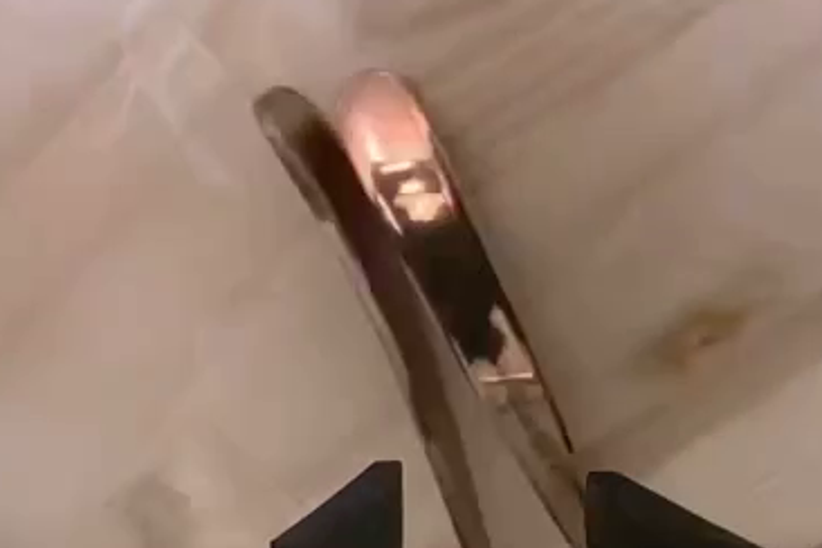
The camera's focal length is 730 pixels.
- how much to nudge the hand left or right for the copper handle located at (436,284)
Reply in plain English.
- From here, 9 millimetres to the left.
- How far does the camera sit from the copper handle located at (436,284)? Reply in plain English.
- Estimated at 100 millimetres.
